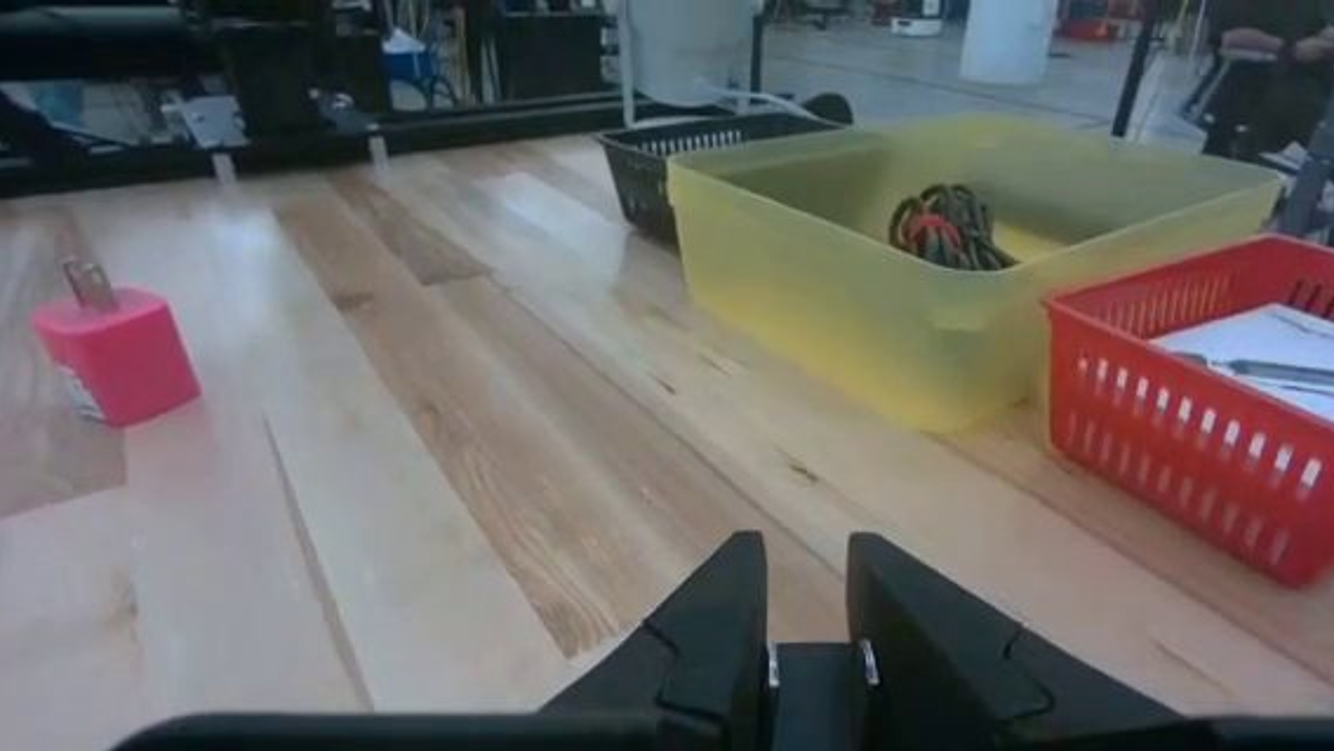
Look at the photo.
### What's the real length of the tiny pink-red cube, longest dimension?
2.5 inches

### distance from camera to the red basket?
8.9 inches

